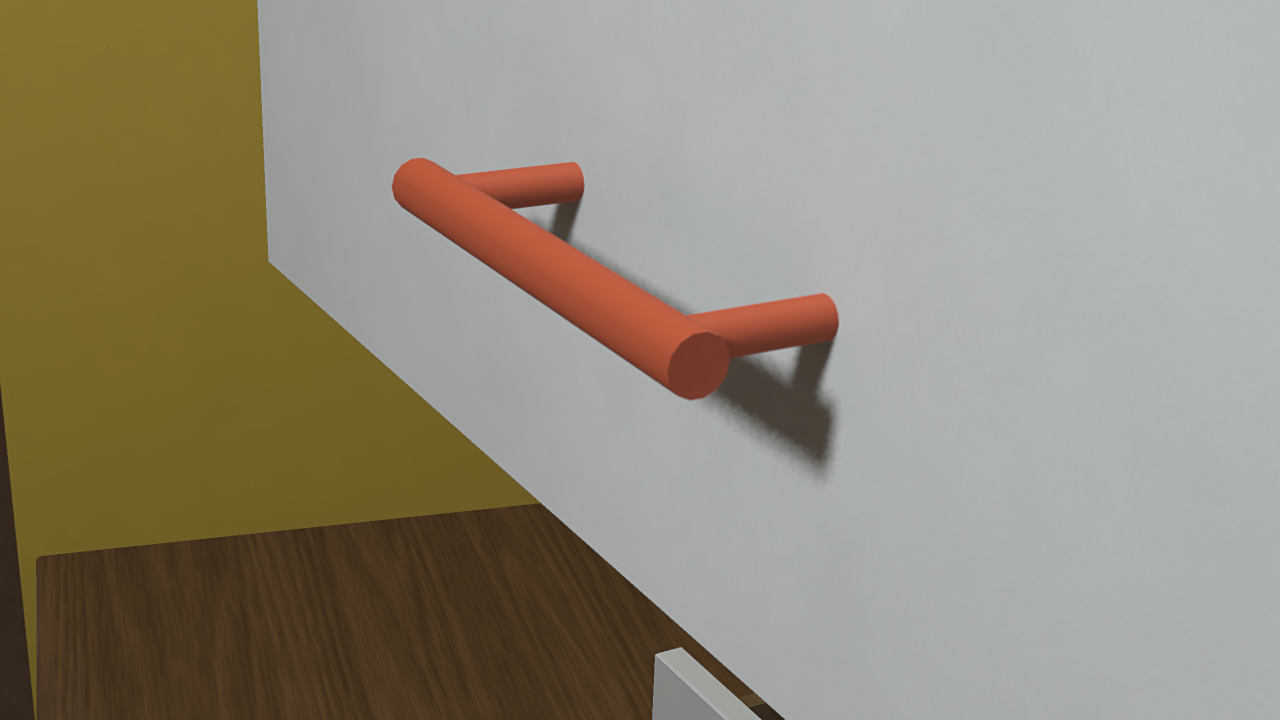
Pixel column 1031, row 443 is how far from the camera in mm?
The distance from the camera to pixel column 1031, row 443 is 248 millimeters.
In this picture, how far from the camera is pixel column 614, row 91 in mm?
The picture puts pixel column 614, row 91 at a depth of 337 millimeters.
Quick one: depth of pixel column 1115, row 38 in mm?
By my estimate, pixel column 1115, row 38 is 222 millimeters from the camera.
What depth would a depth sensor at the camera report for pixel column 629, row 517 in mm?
Pixel column 629, row 517 has a depth from the camera of 359 millimeters.
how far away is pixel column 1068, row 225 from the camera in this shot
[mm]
The camera sees pixel column 1068, row 225 at a depth of 234 millimeters.
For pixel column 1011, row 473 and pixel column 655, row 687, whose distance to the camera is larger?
Of the two, pixel column 1011, row 473 and pixel column 655, row 687, the farther is pixel column 655, row 687.
